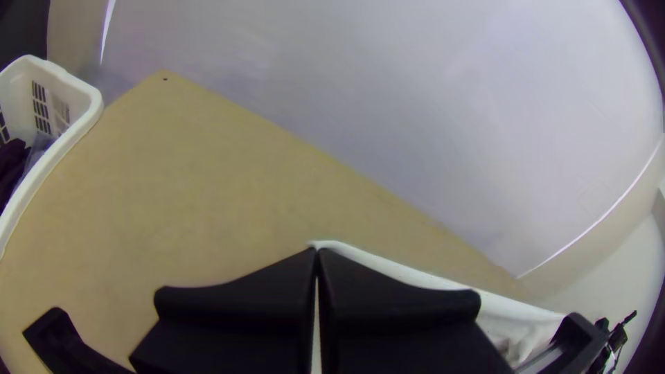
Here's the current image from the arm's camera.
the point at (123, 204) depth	170mm.
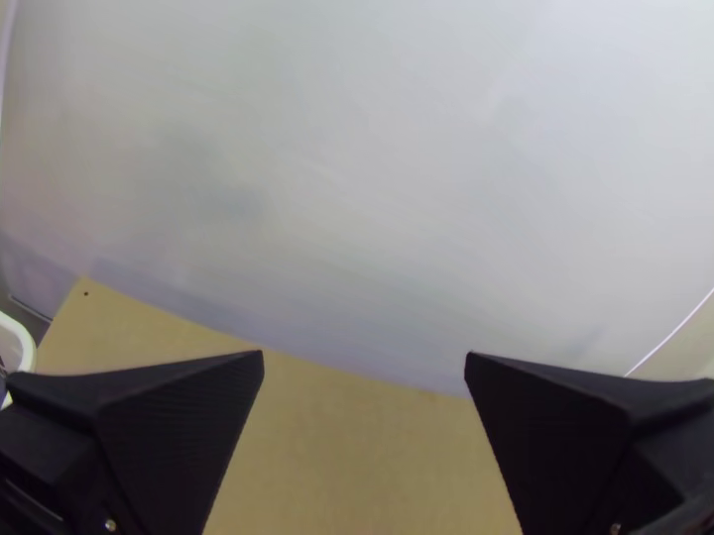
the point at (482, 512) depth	418mm.
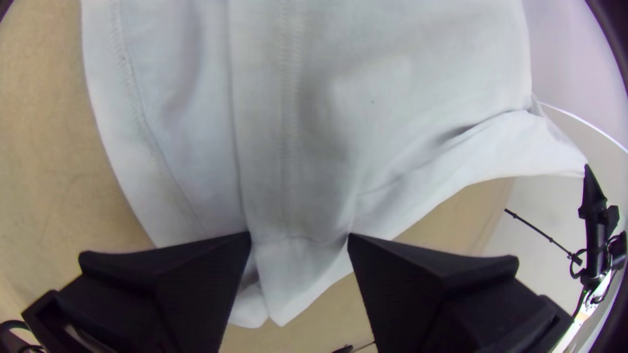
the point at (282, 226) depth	114mm.
